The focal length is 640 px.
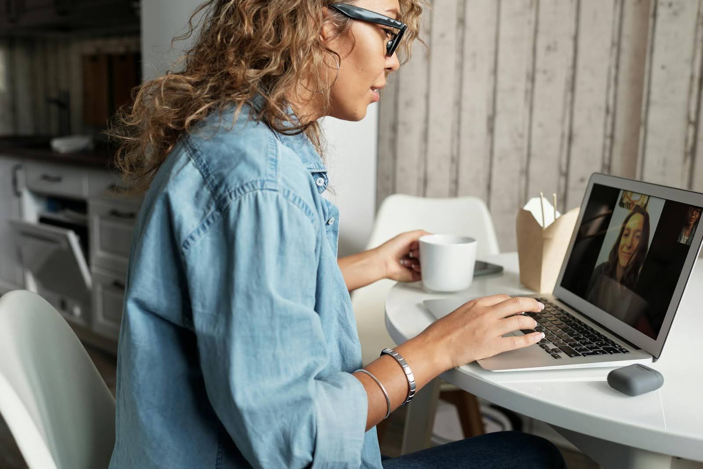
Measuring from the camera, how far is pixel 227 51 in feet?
2.64

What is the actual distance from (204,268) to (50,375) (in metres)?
0.39

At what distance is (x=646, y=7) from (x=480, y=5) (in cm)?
55

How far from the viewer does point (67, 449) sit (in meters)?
0.82

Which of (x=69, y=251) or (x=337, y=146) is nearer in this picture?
(x=337, y=146)

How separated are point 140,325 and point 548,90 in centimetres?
177

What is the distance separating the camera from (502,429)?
232 centimetres

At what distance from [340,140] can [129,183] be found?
126 cm

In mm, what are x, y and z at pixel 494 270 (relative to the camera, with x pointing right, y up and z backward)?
(314, -80, -1397)

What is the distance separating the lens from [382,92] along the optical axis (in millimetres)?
2490

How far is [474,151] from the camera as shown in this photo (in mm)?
2307

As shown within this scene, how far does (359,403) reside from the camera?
2.30 feet

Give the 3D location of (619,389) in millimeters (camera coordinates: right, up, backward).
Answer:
(336, -194, -796)

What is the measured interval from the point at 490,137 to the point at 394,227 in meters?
0.56

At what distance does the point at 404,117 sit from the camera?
8.04 ft

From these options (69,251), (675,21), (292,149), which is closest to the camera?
(292,149)

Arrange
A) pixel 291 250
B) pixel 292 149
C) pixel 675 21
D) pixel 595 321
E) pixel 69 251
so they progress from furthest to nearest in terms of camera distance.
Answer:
1. pixel 69 251
2. pixel 675 21
3. pixel 595 321
4. pixel 292 149
5. pixel 291 250

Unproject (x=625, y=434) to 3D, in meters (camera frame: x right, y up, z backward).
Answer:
(0.31, -0.23, -0.72)

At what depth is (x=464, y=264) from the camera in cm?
122

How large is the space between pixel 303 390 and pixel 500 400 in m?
0.31

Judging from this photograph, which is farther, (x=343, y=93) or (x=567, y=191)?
(x=567, y=191)

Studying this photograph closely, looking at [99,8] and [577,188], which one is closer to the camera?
[577,188]

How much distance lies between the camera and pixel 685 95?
1.82m
